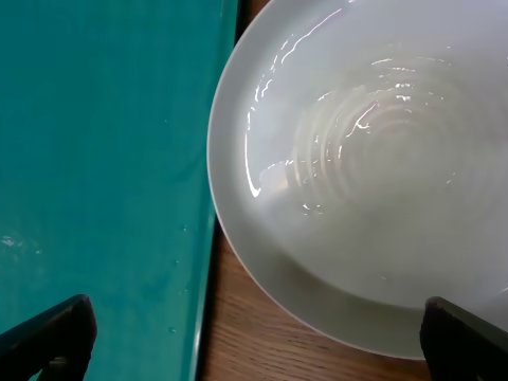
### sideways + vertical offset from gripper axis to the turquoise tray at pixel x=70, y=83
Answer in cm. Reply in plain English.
In gripper coordinates, pointing the fingers straight at the turquoise tray at pixel x=70, y=83 calls for a shift of 12.9 cm left and 4.0 cm up.

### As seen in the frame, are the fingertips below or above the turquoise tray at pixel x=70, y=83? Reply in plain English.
The fingertips appear below the turquoise tray at pixel x=70, y=83 in the frame.

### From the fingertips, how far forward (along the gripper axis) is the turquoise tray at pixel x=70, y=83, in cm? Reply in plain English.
In the gripper's forward direction, the gap from the tips to the turquoise tray at pixel x=70, y=83 measures 17.0 cm.

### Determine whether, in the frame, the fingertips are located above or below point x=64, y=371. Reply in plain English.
The fingertips appear above point x=64, y=371 in the frame.

